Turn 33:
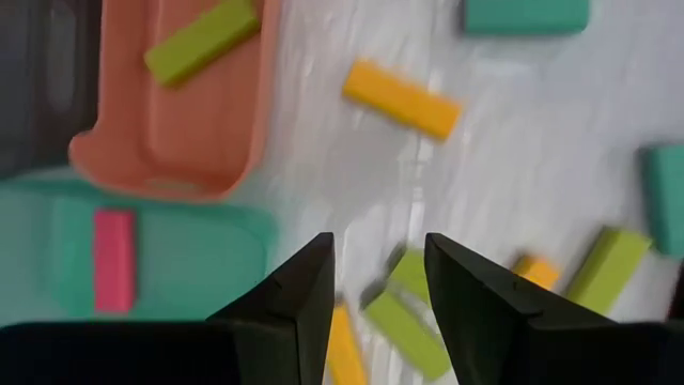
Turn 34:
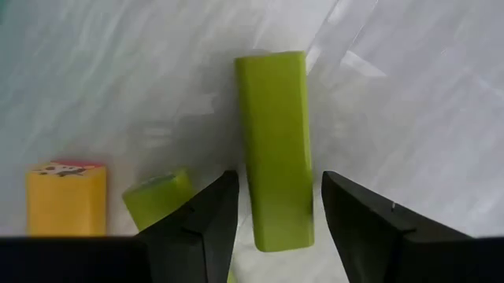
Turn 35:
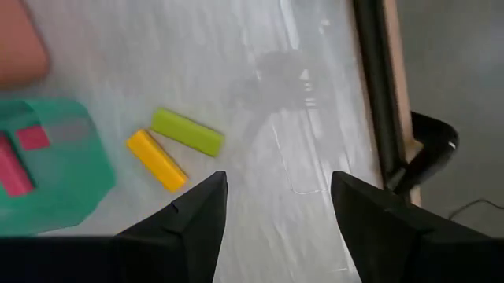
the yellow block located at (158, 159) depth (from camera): 28.1 cm
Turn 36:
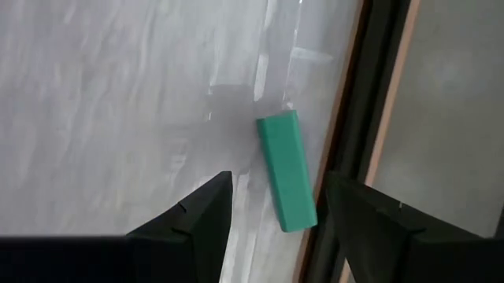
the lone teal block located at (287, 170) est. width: 2.6 cm
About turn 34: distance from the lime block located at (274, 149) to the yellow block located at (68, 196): 8.1 cm
